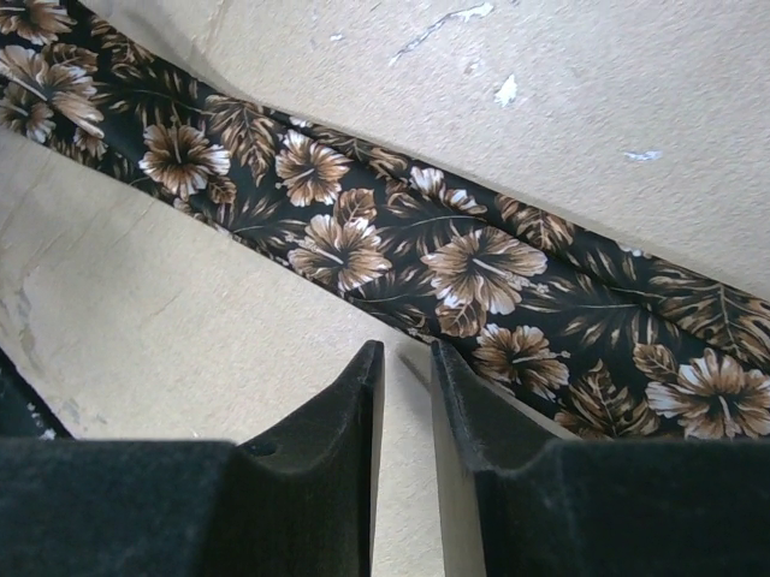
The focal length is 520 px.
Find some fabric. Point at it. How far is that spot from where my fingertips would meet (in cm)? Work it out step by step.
Where the fingertips would meet: at (407, 350), depth ≈ 15.0 cm
Fabric: at (638, 349), depth ≈ 12.2 cm
Forward = object depth − fingertip depth = 12.2 − 15.0 = -2.8 cm
Right of the fingertips ≈ 5.4 cm
Down from the fingertips ≈ -0.3 cm
Distance = √(forward² + right² + down²) = √((-2.8)² + 5.4² + (-0.3)²) = 6.1 cm
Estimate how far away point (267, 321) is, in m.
0.18
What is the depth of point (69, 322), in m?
0.23
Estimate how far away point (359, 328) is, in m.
0.16
